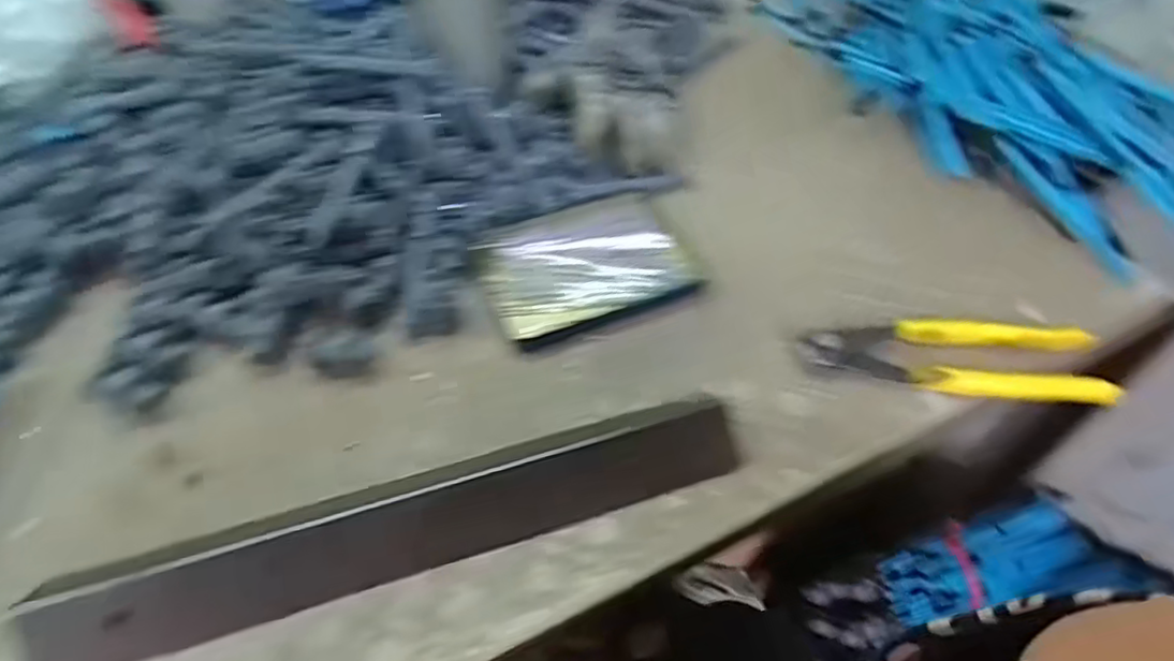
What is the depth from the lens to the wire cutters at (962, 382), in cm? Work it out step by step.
Opposite edges: (799, 360), (1116, 384)
True span across the line of sight ≈ 17.9 cm
Span in the image = √((1116 − 799)² + (384 − 360)²) = 318 px
Focal length ≈ 690 px
Distance = focal length × true span / span in the image = 690 × 17.9 / 318 = 38.8 cm
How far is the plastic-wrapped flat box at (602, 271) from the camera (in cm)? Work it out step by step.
Opposite edges: (486, 299), (673, 232)
True span across the line of sight ≈ 12.4 cm
Span in the image = √((673 − 486)² + (299 − 232)²) = 199 px
Distance = focal length × true span / span in the image = 690 × 12.4 / 199 = 43.0 cm
